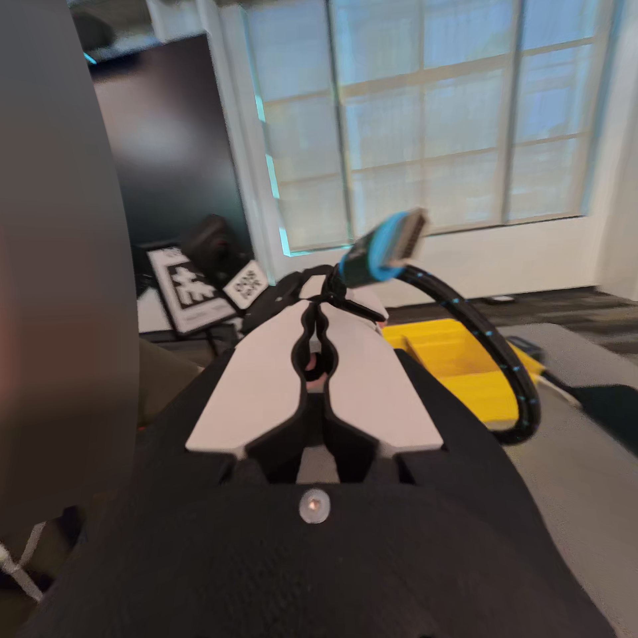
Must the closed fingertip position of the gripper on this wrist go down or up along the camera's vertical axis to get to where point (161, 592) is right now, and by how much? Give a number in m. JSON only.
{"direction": "down", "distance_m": 0.048}

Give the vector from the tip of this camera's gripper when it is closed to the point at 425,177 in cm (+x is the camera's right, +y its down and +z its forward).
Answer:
(103.3, -136.7, 245.6)

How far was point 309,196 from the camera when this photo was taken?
8.975 ft

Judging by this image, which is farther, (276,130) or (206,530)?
(276,130)

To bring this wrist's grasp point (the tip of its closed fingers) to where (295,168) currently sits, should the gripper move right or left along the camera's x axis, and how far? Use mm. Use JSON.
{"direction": "left", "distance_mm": 234}

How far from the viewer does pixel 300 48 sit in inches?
91.27

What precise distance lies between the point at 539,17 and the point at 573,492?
353.7 cm

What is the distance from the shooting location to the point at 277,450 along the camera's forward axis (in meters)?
0.072

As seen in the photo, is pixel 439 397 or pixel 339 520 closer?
pixel 339 520

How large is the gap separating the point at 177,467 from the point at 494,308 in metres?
3.168

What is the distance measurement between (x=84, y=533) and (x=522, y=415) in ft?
0.415

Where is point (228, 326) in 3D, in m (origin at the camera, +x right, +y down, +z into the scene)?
(-0.586, 0.049, 1.738)

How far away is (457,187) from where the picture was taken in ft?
8.566

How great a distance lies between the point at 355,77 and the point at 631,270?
302.9 centimetres

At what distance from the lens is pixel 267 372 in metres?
0.086

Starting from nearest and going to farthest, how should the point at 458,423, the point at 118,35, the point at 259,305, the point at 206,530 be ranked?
the point at 206,530
the point at 458,423
the point at 259,305
the point at 118,35

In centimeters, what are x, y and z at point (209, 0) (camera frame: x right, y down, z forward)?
(-81.9, -237.3, 199.7)

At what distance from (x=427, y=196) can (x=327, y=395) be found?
3055mm

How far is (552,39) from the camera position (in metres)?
2.197

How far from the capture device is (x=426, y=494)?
0.052 m

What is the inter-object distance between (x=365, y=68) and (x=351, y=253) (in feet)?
10.357

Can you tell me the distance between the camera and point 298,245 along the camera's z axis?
291.1 cm

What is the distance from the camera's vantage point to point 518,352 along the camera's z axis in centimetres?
43.3

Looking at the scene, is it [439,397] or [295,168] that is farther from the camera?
[295,168]

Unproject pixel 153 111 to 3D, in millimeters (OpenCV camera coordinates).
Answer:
(-752, -944, 1218)

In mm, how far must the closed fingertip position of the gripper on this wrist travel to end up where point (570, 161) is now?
3595

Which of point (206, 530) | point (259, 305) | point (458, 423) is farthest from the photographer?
point (259, 305)
